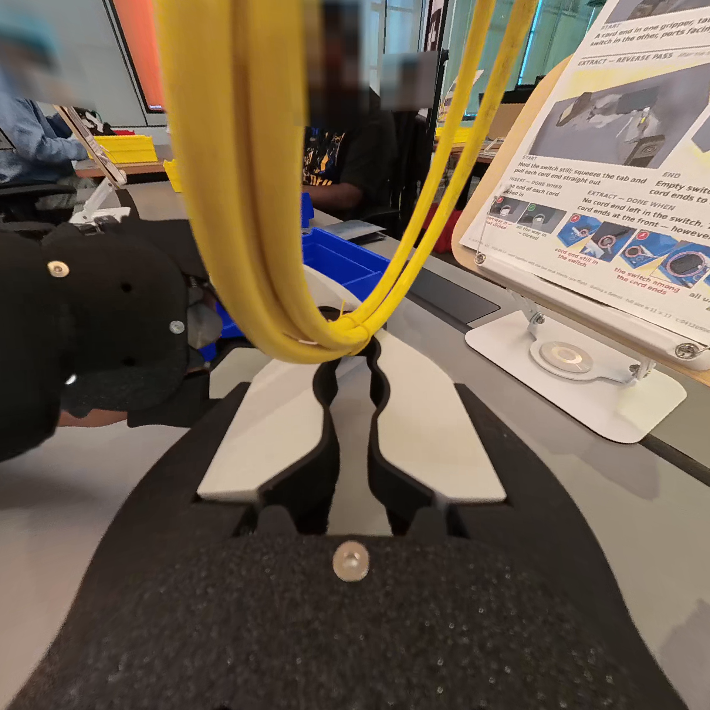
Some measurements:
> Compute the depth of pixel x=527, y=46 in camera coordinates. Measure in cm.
Approximately 481 centimetres.
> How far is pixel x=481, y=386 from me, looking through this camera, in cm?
Pixel x=481, y=386 sits about 37 centimetres away.
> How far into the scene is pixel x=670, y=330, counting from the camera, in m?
About 0.23 metres from the camera.
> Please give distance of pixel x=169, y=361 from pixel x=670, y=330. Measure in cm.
I get 34 centimetres.
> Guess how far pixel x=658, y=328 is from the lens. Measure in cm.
23 centimetres, roughly.
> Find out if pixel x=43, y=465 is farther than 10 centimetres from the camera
yes
